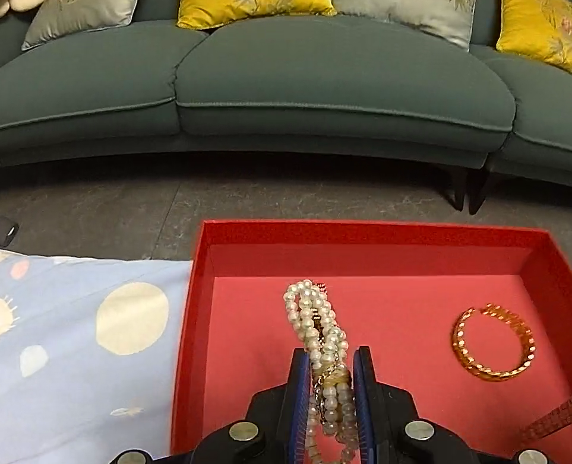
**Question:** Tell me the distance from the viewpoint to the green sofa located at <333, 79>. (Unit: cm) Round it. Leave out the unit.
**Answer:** 64

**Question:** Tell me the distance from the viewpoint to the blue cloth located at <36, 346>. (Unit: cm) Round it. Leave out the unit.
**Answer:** 19

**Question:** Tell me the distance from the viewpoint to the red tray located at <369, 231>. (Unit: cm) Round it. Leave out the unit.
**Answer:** 22

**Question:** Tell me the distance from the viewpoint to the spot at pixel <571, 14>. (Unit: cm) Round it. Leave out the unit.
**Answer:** 79

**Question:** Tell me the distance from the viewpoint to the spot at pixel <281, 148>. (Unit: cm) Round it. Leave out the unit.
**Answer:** 75

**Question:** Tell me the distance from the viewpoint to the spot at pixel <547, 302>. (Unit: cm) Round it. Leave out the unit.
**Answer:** 21

